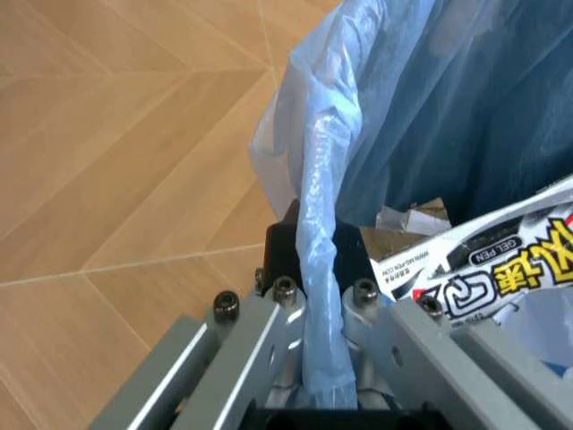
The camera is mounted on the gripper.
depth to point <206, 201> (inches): 23
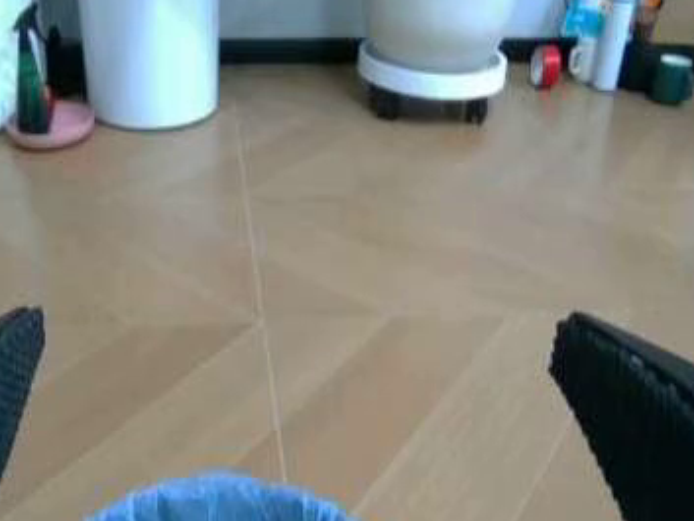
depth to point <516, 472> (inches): 31
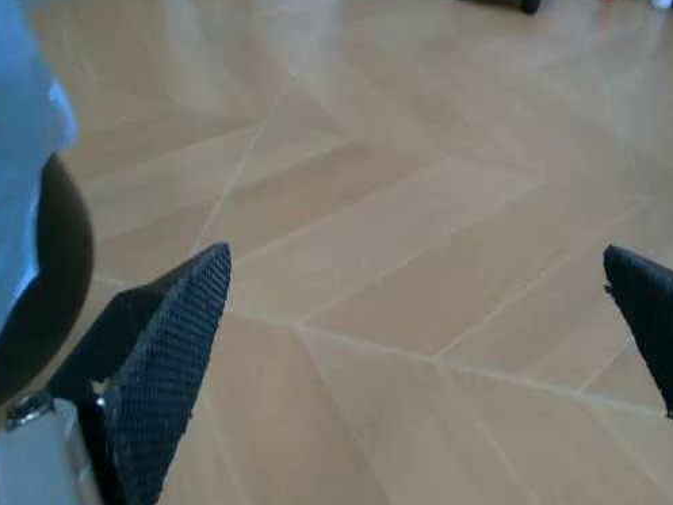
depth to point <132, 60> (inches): 44
